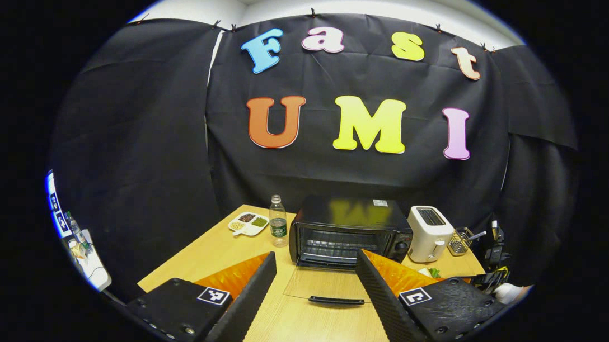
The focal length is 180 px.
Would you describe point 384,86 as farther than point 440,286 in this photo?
Yes

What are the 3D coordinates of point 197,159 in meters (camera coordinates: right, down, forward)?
(-0.610, -0.080, 0.883)

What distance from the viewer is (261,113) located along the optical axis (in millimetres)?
860

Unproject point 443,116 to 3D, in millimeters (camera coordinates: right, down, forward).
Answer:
(669, -319, 643)

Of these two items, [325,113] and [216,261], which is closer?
[216,261]

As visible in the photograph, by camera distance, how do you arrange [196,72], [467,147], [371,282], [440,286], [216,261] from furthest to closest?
[196,72]
[467,147]
[216,261]
[371,282]
[440,286]

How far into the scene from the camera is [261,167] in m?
0.915

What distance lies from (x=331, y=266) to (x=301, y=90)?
85.5cm

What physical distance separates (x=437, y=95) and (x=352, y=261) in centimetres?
92.0

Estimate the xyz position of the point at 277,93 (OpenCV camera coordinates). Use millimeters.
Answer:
(-144, -446, 823)

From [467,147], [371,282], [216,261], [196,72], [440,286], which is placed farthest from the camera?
[196,72]

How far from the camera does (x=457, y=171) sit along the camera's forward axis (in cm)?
66.2

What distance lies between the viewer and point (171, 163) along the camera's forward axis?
73.0 cm

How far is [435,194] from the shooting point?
72.1 centimetres

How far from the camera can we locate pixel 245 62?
808mm

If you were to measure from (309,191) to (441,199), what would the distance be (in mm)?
698

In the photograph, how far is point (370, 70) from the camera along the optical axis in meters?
0.700

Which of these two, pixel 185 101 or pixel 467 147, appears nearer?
pixel 467 147

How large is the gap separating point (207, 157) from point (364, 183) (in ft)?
2.888

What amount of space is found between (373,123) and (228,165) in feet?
2.653

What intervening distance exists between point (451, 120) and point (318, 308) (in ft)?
3.322

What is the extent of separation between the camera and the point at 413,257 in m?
0.444

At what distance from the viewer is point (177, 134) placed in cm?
73.5
